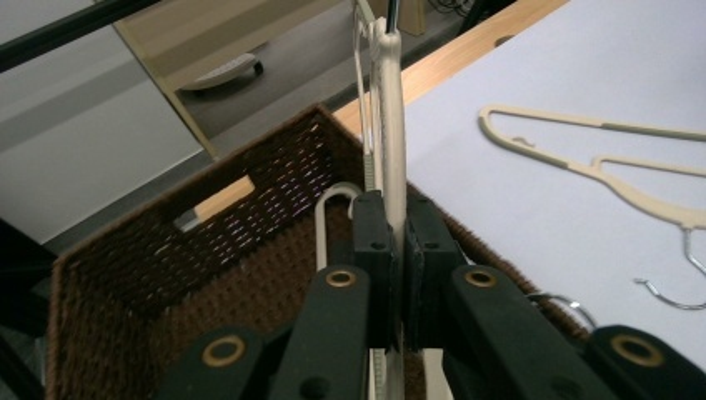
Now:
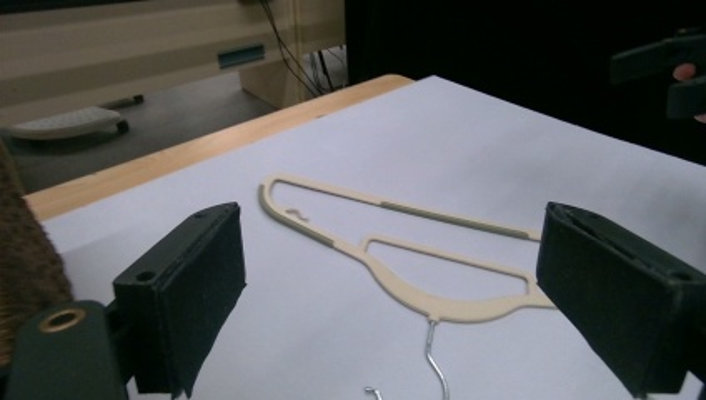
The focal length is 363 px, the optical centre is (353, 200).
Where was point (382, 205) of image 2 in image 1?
[603, 127]
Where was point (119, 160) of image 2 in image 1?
[264, 100]
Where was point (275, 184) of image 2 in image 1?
[491, 115]
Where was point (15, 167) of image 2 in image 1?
[190, 115]
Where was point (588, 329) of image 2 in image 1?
on the gripper
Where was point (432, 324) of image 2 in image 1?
[686, 231]
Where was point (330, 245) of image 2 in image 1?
[564, 167]
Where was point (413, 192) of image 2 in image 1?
[633, 110]
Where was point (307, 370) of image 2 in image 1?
[578, 266]
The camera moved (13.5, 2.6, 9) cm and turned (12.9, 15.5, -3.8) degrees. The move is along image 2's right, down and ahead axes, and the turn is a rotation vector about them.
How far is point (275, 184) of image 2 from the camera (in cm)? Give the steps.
Same point in image 1: (491, 115)
Lens distortion: small
Corrected for the turn = (491, 115) rotated by (-12.9, -15.5, 3.8) degrees = (387, 207)
Shift in x = 387 - 275 = 112 px
Pixels from centre = 387 - 353 = 34 px
Depth = (focal length × move right - pixels from centre × move ahead) / shift = (363 × 13.5 - 34 × 9) / 112 = (4900.5 - 306) / 112 = 4594.5 / 112 = 41.0 cm
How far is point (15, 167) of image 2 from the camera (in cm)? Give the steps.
Same point in image 1: (190, 115)
Lens distortion: small
Corrected for the turn = (190, 115) rotated by (-12.9, -15.5, 3.8) degrees = (65, 176)
Shift in x = 65 - 15 = 50 px
Pixels from centre = 65 - 353 = -288 px
Depth = (focal length × move right - pixels from centre × move ahead) / shift = (363 × 13.5 - (-288) × 9) / 50 = (4900.5 - (-2592)) / 50 = 7492.5 / 50 = 149.8 cm
